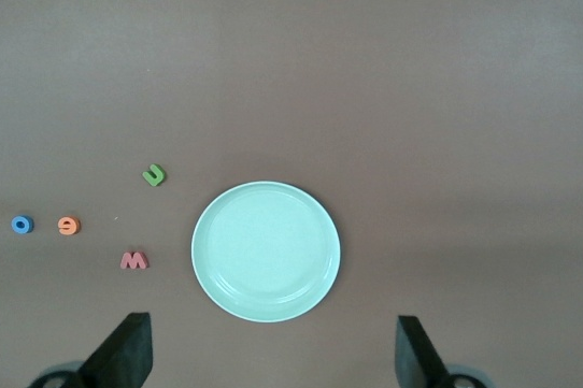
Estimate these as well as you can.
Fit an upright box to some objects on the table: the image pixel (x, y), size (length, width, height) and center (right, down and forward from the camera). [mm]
1. turquoise plate: [264, 252]; [194, 192, 19]; [-35, 80, 576] mm

